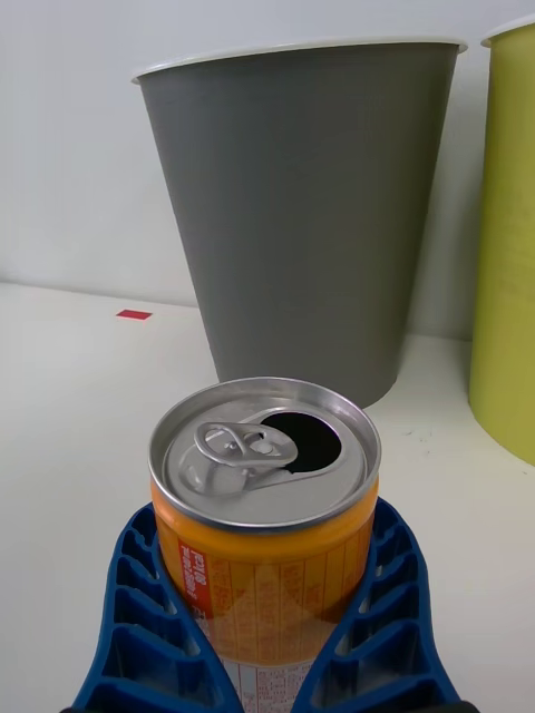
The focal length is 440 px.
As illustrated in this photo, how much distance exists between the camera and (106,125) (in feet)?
1.55

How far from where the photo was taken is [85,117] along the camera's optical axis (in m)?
0.48

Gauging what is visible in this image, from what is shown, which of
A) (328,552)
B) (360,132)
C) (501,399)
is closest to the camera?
(328,552)

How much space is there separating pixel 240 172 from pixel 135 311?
34.1 centimetres

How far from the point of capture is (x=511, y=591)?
0.658 ft

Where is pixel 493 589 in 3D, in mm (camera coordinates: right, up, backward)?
(107, -108, -202)

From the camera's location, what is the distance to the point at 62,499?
272mm

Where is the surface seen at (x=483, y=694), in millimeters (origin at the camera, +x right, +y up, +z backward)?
(85, -129, -167)

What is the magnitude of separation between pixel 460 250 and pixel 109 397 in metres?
0.33

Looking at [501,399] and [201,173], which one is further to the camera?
[501,399]

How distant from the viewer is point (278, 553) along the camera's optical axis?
0.09 m

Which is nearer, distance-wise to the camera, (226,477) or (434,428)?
(226,477)

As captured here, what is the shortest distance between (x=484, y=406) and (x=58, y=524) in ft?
0.92

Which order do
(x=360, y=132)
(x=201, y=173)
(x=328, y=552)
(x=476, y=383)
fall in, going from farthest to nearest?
1. (x=476, y=383)
2. (x=201, y=173)
3. (x=360, y=132)
4. (x=328, y=552)

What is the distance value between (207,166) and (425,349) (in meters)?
0.27

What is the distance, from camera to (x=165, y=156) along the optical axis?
26.7 centimetres

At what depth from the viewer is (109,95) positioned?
456 mm

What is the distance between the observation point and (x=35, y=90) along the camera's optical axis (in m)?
0.49

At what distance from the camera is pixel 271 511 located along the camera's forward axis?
88 millimetres

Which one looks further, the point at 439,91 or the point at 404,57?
the point at 439,91

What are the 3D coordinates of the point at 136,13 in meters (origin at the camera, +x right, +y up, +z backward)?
(-0.119, 0.325, -0.406)

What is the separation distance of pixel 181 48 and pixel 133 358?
295 mm

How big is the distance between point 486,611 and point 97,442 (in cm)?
25.9
